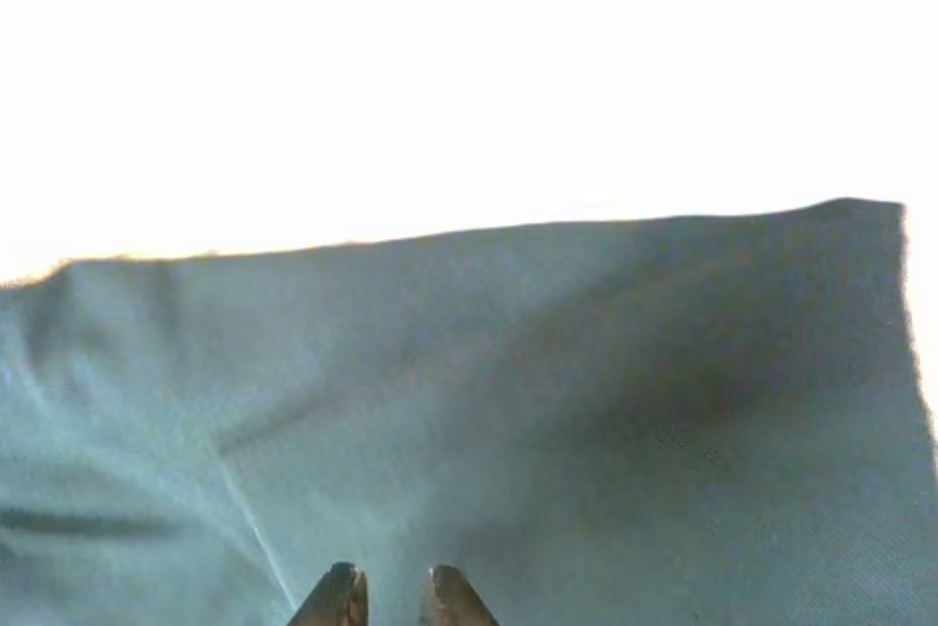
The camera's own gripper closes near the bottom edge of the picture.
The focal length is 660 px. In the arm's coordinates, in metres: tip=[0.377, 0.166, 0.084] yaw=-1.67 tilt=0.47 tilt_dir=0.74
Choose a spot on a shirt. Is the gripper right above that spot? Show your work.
Shirt: at (558, 363)
Spot straight below the gripper: (499, 461)
Error right in the picture ~ 0.014 m
Error up in the picture ~ 0.025 m
Picture right, in the arm's axes = (cos(yaw), sin(yaw)) = (cos(-1.67), sin(-1.67)) = (-0.099, -0.995)
Picture up, in the arm's axes = (-sin(yaw), cos(yaw)) = (0.995, -0.099)
Move = error right * picture right + error up * picture up = 0.014 * (-0.099, -0.995) + 0.025 * (0.995, -0.099) = (0.023, -0.016) m
New position = tip + move = (0.377, 0.166) + (0.023, -0.016) = (0.400, 0.150) m
Length of the move = sqrt(0.023**2 + (-0.016)**2) = 0.028 m
Lined up (within 0.02 m)? 0.028 >= 0.02, so no
